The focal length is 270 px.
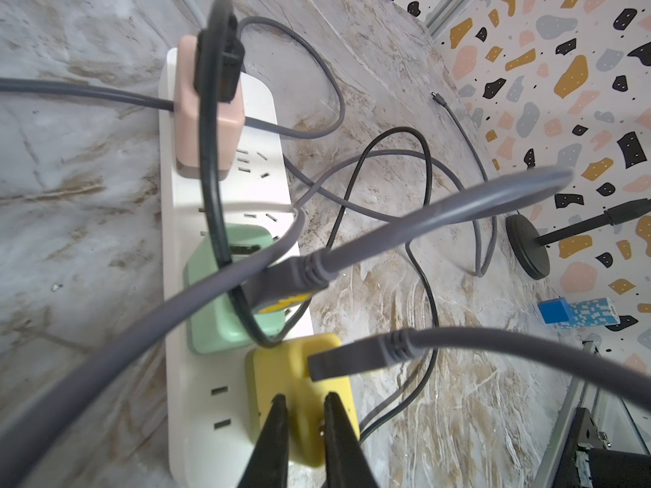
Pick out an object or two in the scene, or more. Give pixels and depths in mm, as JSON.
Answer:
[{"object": "yellow charger", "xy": [281, 371], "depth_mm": 99}, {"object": "plug", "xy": [344, 359], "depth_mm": 82}]

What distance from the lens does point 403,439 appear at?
19.9 centimetres

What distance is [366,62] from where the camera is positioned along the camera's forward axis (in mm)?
382

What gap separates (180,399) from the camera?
4.28 inches

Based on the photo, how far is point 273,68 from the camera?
25.8 centimetres

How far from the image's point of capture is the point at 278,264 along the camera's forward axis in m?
0.08

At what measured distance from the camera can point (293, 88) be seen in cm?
26.6

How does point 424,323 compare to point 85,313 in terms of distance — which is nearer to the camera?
point 85,313

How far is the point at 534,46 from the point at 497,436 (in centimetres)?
67.3

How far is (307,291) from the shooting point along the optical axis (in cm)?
7.4

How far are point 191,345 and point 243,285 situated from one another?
0.05 m

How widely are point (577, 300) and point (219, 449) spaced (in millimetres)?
732

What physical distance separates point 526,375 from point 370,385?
0.864ft

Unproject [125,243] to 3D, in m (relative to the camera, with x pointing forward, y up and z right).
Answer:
(0.134, 0.000, -0.104)

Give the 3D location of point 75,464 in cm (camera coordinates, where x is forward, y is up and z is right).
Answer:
(9.7, -8.1, -9.9)

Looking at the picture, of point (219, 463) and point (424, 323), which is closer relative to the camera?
point (219, 463)

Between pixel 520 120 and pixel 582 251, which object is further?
pixel 520 120

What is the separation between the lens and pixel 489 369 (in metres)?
0.30
